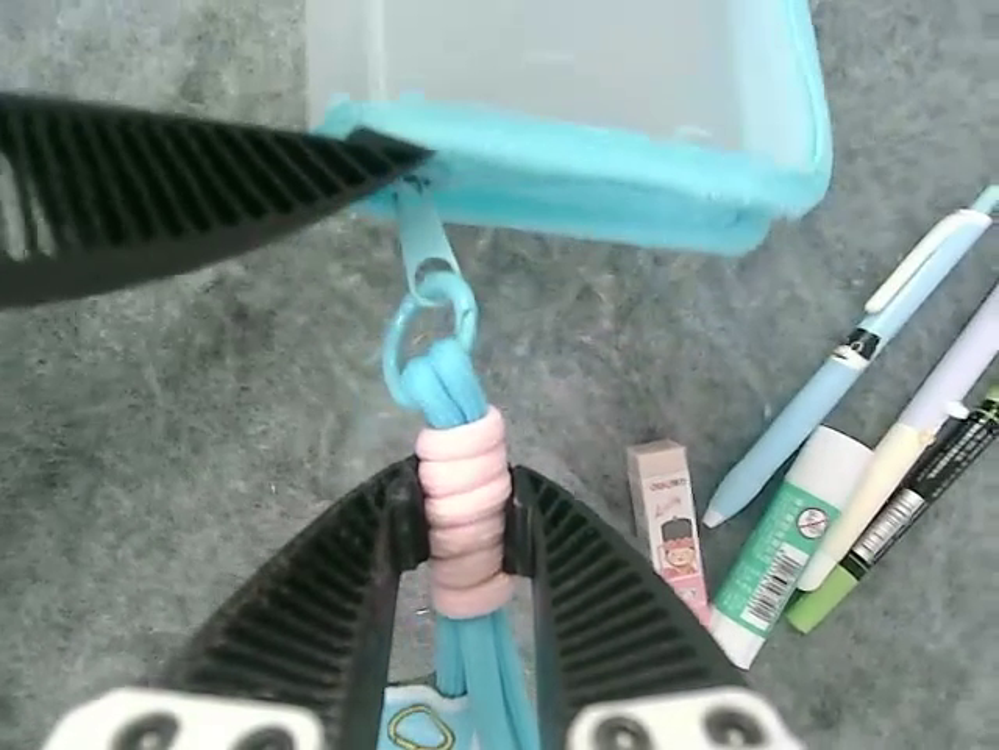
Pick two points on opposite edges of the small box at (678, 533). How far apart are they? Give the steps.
Real size ~ 1.6 cm
Edge pixels: (647, 538), (697, 531)
Apparent size = sqrt((697 - 647)**2 + (538 - 531)**2) = 50 px
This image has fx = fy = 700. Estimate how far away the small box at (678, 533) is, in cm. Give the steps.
Depth = focal length * real size / apparent size = 700 * 1.6 / 50 = 22.4 cm
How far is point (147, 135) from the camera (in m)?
0.10
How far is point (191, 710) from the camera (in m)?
0.07
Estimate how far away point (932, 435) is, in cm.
24.5
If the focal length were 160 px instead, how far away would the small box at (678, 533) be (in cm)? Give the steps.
Depth = focal length * real size / apparent size = 160 * 1.6 / 50 = 5.1 cm
